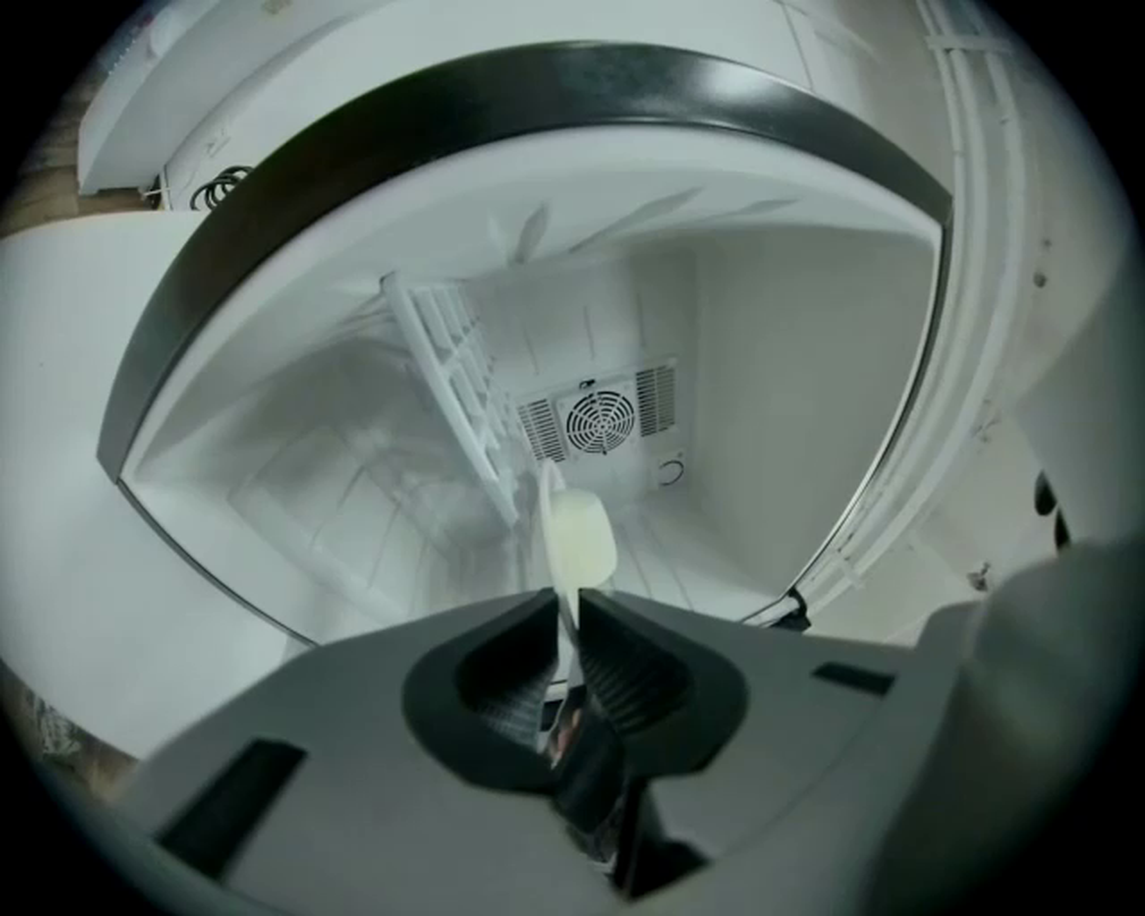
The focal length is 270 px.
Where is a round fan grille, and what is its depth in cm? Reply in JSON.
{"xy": [602, 417], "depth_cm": 29.2}
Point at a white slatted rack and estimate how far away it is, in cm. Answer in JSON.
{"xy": [439, 326], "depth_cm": 9.7}
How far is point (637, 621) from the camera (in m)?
0.076
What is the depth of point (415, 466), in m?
0.286
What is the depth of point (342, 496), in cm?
19.3
